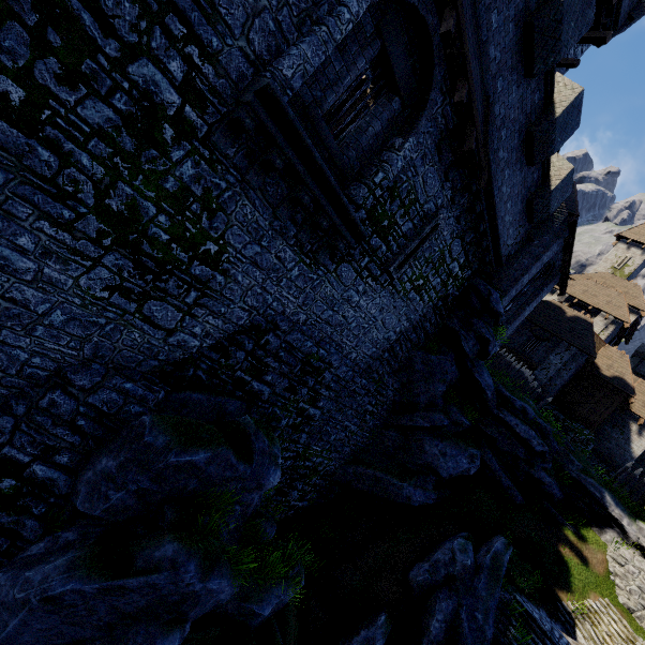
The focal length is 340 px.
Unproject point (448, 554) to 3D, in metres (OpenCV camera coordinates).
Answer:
(4.73, 8.73, 12.89)

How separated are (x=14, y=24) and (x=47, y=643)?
9.35 metres

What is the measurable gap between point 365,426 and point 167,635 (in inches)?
395

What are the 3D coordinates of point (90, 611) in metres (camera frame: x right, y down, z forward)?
(-4.03, 5.03, 5.90)

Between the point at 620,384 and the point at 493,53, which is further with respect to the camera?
the point at 620,384

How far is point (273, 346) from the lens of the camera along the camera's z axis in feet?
31.0

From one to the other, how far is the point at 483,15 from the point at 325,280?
6.66 meters

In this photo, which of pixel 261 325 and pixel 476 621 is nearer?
pixel 261 325

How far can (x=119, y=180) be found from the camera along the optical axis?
5539 mm

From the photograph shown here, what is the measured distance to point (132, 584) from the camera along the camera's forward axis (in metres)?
5.97

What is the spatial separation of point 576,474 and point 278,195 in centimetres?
2164

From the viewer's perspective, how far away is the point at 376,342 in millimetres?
12993

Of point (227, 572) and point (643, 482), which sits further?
point (643, 482)

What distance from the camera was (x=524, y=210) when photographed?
13.1 m

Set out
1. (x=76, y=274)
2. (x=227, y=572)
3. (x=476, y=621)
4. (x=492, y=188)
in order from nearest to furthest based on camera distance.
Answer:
(x=76, y=274)
(x=227, y=572)
(x=492, y=188)
(x=476, y=621)

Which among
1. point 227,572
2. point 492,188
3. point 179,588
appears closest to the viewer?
point 179,588

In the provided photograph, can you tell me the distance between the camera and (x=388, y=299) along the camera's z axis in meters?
11.9

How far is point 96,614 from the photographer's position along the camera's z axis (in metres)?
5.97

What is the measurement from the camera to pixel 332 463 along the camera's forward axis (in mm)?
14587

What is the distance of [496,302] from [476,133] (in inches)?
334

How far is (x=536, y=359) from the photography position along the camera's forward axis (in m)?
25.4

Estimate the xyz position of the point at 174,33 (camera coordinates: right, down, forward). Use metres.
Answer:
(-2.14, -4.16, 4.95)

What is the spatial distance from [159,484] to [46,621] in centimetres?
252
